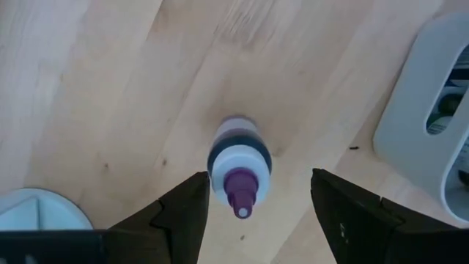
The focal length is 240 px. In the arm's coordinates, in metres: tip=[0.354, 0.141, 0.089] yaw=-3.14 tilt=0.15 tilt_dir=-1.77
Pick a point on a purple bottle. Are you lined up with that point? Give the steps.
Purple bottle: at (240, 161)
Where the gripper would land: (258, 175)
Offset right in the picture: about -0.009 m
Offset up in the picture: about 0.011 m
Picture right, in the arm's axes = (cos(yaw), sin(yaw)) = (cos(-3.14), sin(-3.14)) = (-1.000, -0.002)
Picture up, in the arm's axes = (-sin(yaw), cos(yaw)) = (0.002, -1.000)
Move = offset right * picture right + offset up * picture up = -0.009 * (-1.000, -0.002) + 0.011 * (0.002, -1.000) = (0.009, -0.011) m
New position = tip + move = (0.354, 0.141) + (0.009, -0.011) = (0.363, 0.130) m
Distance to move = sqrt(0.009^2 + (-0.011)^2) = 0.014 m
Lined up (within 0.02 m)? 0.014 < 0.02, so yes
